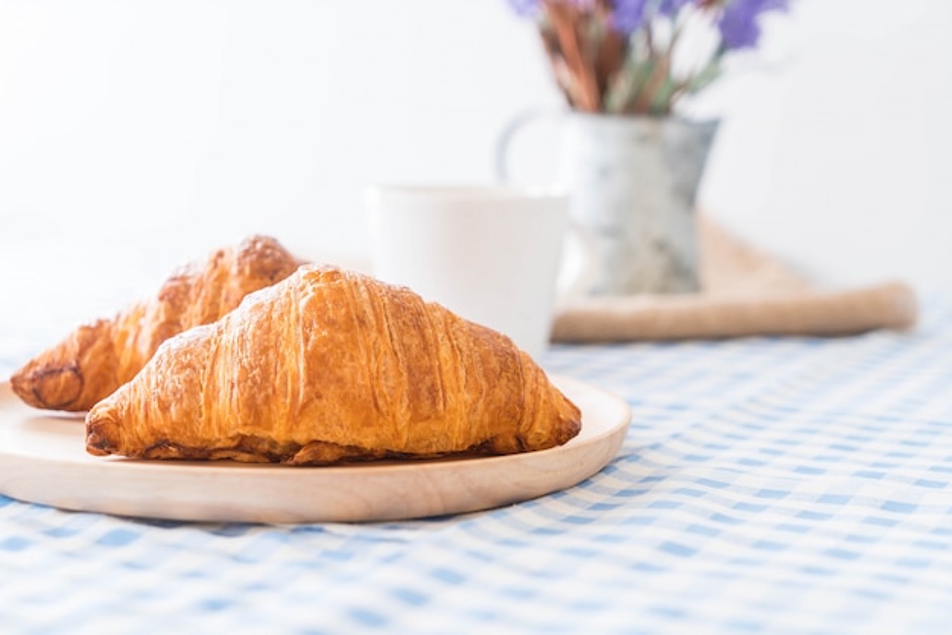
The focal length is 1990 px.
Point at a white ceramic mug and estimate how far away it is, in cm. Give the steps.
Pixel: (478, 252)
Edges: (368, 213), (577, 289)
Apparent span = √((577 − 368)² + (289 − 213)²) = 222 px
Actual span ≈ 8.7 cm
Distance = focal length × actual span ÷ apparent span = 1990 × 8.7 ÷ 222 = 78.0 cm
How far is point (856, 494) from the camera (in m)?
0.63
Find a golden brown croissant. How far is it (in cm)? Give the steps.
Pixel: (333, 385)
Edges: (87, 417), (548, 380)
Apparent span = √((548 − 87)² + (417 − 380)²) = 462 px
Actual span ≈ 13.9 cm
Distance = focal length × actual span ÷ apparent span = 1990 × 13.9 ÷ 462 = 59.9 cm
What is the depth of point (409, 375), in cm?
60.2
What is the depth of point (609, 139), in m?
0.96
